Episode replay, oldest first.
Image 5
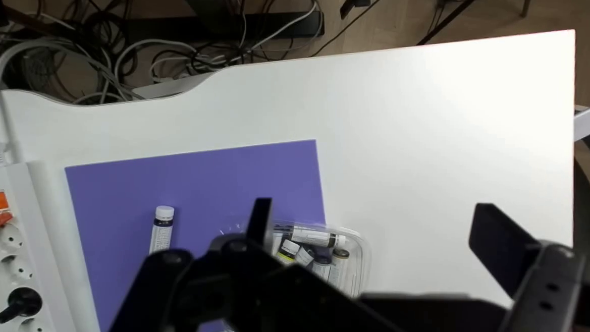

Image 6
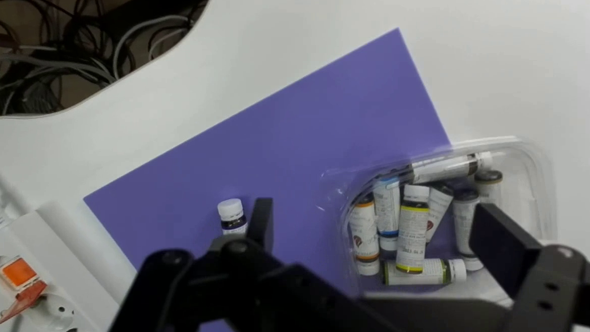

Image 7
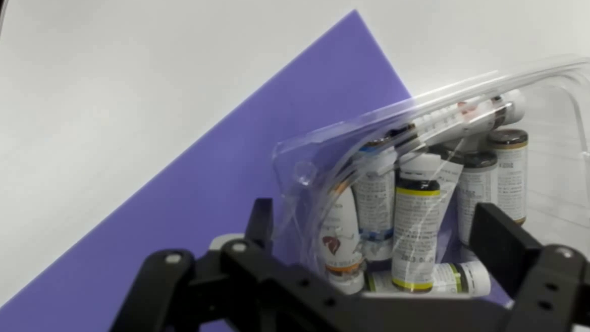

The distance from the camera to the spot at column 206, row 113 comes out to 7.8 in.
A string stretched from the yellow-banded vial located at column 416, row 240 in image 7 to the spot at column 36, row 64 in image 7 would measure 8.5 in.
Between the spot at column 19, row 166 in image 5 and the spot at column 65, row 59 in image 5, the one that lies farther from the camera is the spot at column 65, row 59 in image 5.
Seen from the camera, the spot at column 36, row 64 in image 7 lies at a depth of 6.9 in.
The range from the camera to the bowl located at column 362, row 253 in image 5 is 20.3 in.
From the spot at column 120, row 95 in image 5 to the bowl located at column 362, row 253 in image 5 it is 37.2 in.
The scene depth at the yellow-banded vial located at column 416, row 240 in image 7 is 8.6 in.
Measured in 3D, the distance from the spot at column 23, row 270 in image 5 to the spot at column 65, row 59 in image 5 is 34.6 in.
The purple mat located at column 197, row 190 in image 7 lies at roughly 8.2 in from the camera.
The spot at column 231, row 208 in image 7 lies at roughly 8.5 in from the camera.
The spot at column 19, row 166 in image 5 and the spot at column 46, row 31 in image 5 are 33.2 in apart.
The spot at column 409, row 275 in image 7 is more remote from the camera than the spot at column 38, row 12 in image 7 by 2.0 in.
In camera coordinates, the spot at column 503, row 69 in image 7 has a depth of 9.2 in.
